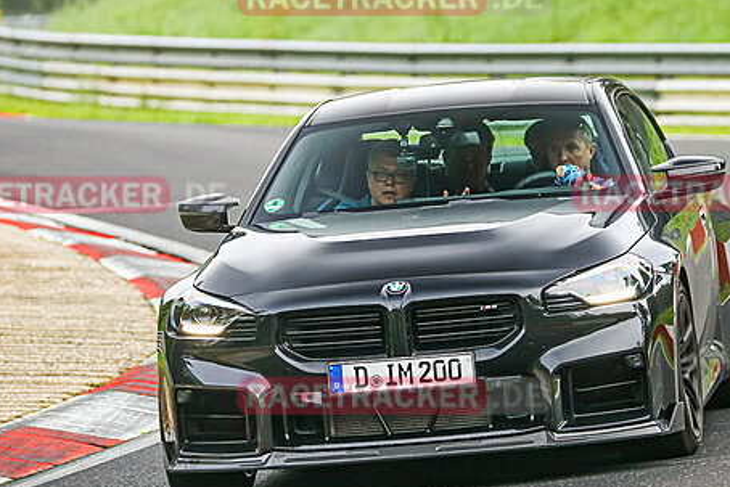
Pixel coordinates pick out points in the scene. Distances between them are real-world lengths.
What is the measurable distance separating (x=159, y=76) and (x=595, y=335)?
151 ft

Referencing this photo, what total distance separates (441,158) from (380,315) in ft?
8.72

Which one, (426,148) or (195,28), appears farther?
(195,28)

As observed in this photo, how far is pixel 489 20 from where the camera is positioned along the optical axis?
2836 inches

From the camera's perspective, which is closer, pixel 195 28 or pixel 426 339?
pixel 426 339

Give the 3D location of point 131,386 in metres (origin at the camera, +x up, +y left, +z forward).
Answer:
(-0.75, 1.23, 20.67)

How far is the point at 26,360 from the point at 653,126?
444cm

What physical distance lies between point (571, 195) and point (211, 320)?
2203mm

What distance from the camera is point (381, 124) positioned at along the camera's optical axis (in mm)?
17514

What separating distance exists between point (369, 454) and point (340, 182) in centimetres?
297

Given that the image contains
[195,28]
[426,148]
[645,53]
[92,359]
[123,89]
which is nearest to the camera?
[426,148]

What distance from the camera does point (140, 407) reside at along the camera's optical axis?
64.5 ft

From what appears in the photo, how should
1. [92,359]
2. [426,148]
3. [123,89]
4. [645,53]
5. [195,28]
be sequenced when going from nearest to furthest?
[426,148] → [92,359] → [645,53] → [123,89] → [195,28]

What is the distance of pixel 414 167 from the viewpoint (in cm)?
1703

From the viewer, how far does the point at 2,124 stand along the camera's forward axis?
52.9 meters

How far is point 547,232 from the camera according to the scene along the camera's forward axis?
15.3 meters

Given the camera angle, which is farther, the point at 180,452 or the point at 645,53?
the point at 645,53

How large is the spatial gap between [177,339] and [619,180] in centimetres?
253

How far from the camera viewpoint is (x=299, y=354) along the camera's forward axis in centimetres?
1461

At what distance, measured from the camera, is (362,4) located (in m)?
76.3

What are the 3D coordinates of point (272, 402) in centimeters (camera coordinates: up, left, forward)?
(-60, 35, 1467)

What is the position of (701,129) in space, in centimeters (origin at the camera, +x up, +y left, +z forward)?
(144, -425, 4937)

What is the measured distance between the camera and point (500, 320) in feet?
47.4
